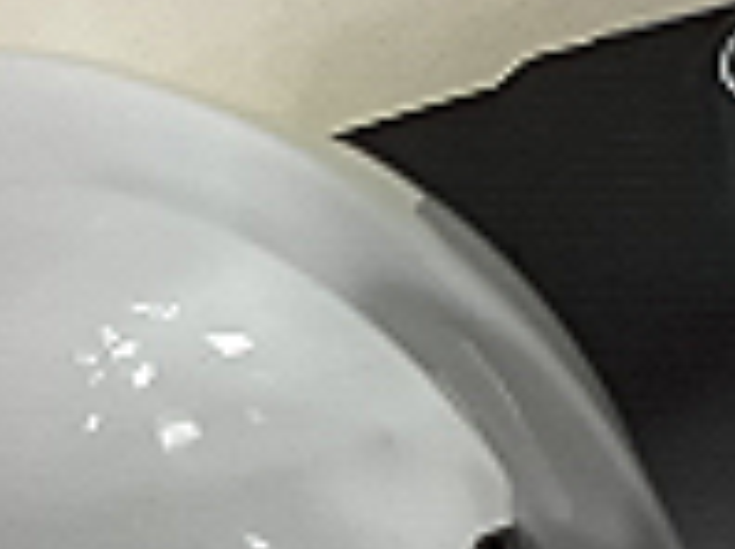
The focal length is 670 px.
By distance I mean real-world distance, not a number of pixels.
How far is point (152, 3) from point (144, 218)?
0.85 m

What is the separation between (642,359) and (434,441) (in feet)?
0.85

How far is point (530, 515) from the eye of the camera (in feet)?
0.44

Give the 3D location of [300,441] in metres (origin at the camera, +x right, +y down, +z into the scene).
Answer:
(-0.017, 0.043, 0.177)

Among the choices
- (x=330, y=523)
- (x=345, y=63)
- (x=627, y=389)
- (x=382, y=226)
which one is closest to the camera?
(x=382, y=226)

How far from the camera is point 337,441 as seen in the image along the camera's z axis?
17.4 cm

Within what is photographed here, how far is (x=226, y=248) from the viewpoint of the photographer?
0.574 ft

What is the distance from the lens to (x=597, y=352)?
397mm

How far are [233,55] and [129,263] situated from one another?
776mm

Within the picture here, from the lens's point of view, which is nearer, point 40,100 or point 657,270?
point 40,100

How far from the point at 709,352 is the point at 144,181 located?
32.7cm

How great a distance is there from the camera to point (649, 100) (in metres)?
0.41

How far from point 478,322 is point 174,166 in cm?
7.5

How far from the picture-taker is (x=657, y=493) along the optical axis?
36.7 cm

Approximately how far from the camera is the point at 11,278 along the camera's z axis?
0.18 meters

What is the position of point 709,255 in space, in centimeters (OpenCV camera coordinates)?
(20.2, -1.1, 37.6)

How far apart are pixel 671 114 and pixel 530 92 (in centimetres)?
9.6

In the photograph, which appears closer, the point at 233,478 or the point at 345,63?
the point at 233,478

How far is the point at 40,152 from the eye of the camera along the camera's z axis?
0.16 metres

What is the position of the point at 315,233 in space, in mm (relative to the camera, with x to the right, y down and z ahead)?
(-11, -9, 149)

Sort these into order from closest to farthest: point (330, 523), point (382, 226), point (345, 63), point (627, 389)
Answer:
point (382, 226) → point (330, 523) → point (627, 389) → point (345, 63)

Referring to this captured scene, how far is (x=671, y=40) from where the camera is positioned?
1.344 feet
